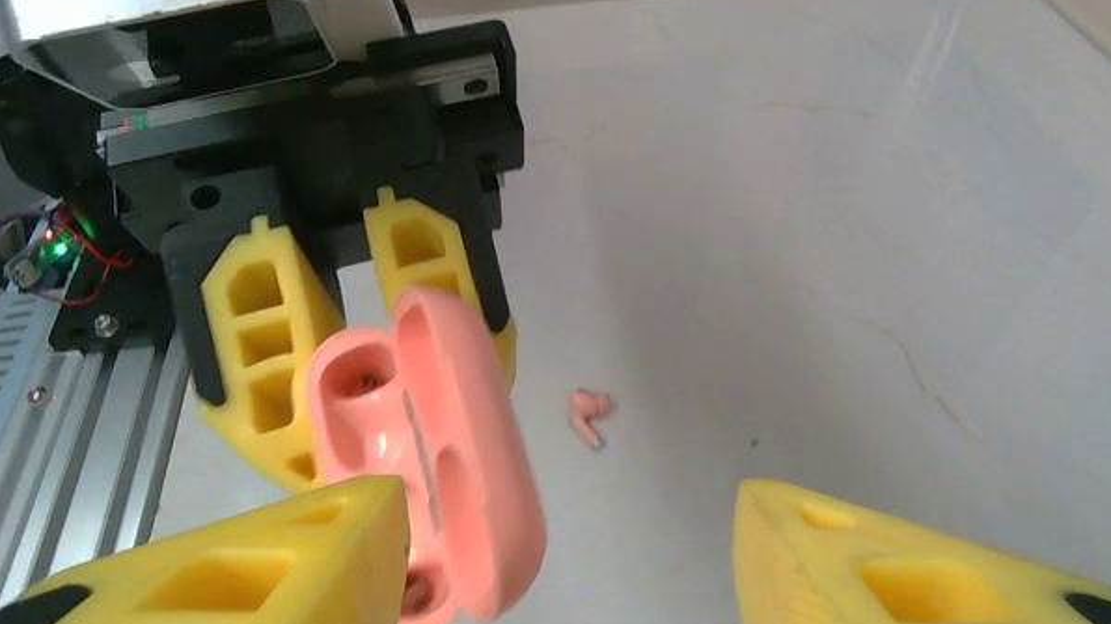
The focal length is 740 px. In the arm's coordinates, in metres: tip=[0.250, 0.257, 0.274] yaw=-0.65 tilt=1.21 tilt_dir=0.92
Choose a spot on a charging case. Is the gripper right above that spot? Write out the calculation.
Charging case: pixel (435, 474)
Going straight down, the gripper lands: below the image
Offset right in the image ≈ -0.026 m
Offset up in the image ≈ 0.022 m
Image right, in the arm's axes = (cos(yaw), sin(yaw)) = (cos(-0.65), sin(-0.65)) = (0.796, -0.605)
Image up, in the arm's axes = (-sin(yaw), cos(yaw)) = (0.605, 0.796)
Move = offset right × image right + offset up × image up = -0.026 × (0.796, -0.605) + 0.022 × (0.605, 0.796) = (-0.007, 0.033) m
New position = tip + move = (0.250, 0.257) + (-0.007, 0.033) = (0.243, 0.290) m
Length of the move = √((-0.007)² + 0.033²) = 0.034 m
Lined up (within 0.02 m)? 0.034 ≥ 0.02, so no
